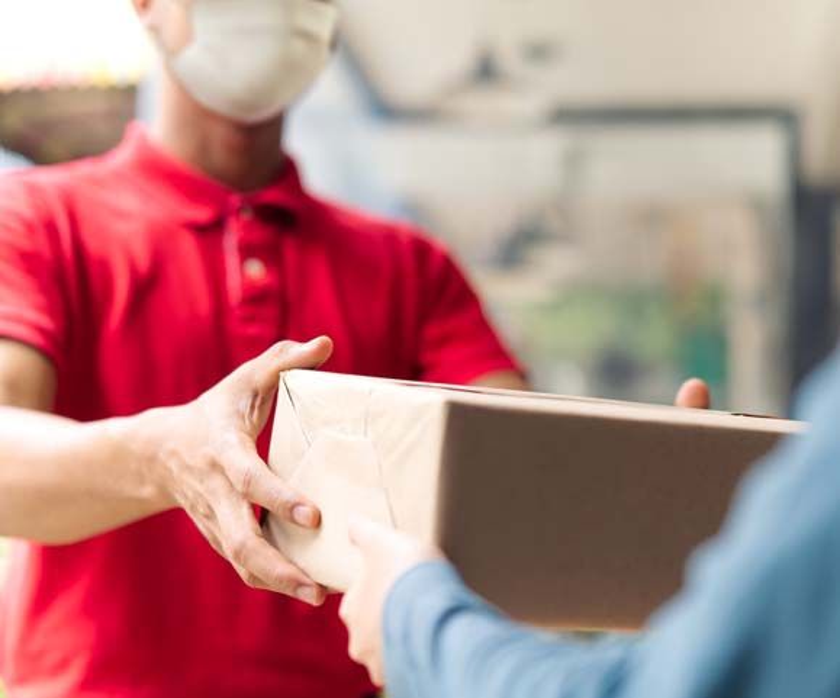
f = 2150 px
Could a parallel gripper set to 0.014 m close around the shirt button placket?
No
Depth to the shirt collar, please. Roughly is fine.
2.0 m
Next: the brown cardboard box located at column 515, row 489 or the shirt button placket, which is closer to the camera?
The brown cardboard box
